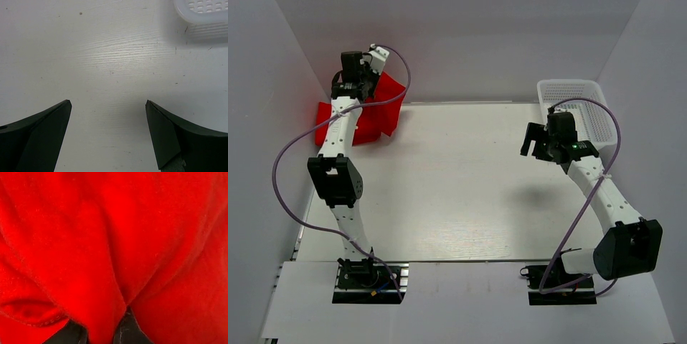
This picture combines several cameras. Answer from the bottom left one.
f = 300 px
What depth does the camera see the spot at (115, 224) at? -> about 5.8 in
For this photo, is the spot at (8, 337) or the cloth near (108, 230) closer to the camera? -> the cloth near (108, 230)
Determine whether the spot at (99, 305) or the spot at (151, 301) is closer to the camera. -> the spot at (99, 305)
